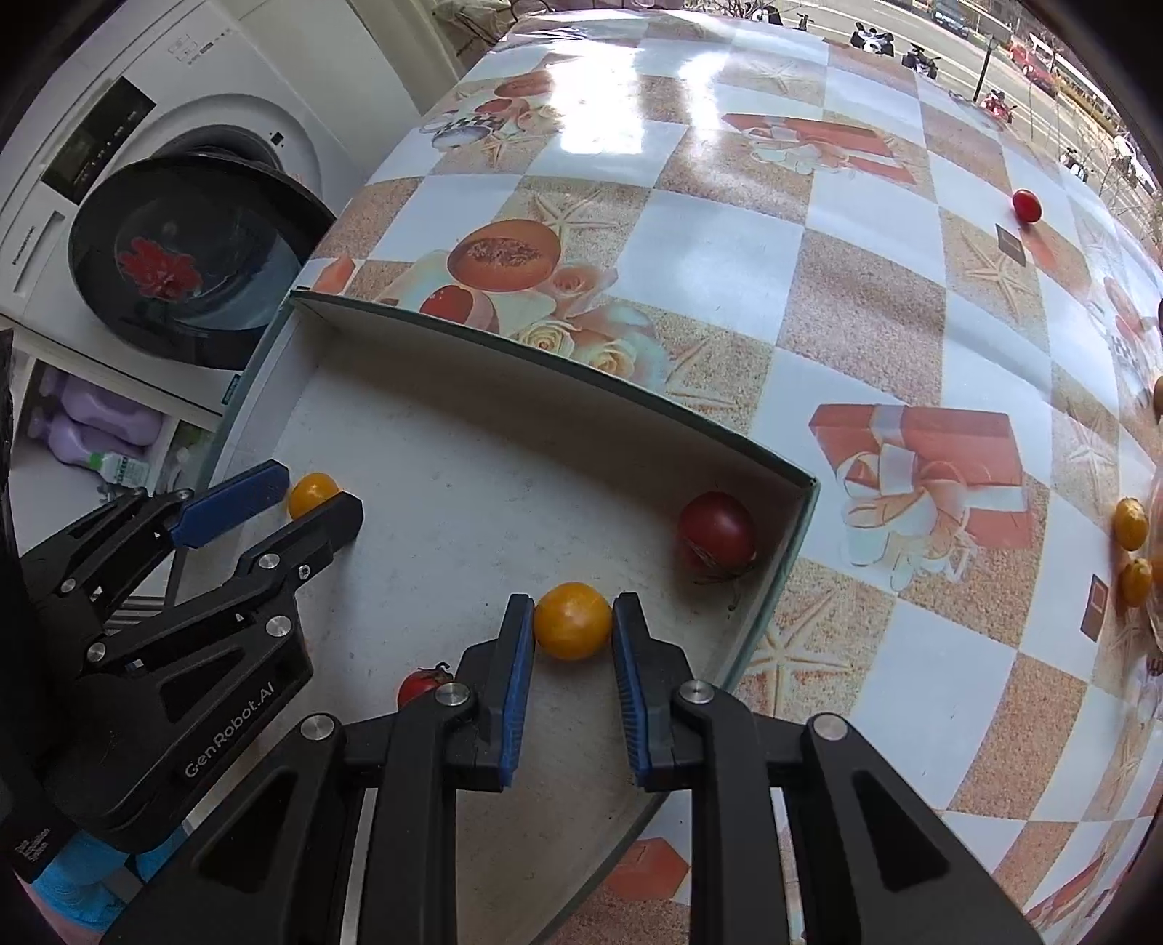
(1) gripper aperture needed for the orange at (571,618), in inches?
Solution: 0.8
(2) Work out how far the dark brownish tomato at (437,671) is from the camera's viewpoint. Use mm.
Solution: 125
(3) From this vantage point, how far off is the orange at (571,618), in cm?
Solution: 11.1
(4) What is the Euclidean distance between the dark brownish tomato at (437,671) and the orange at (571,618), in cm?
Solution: 4.8
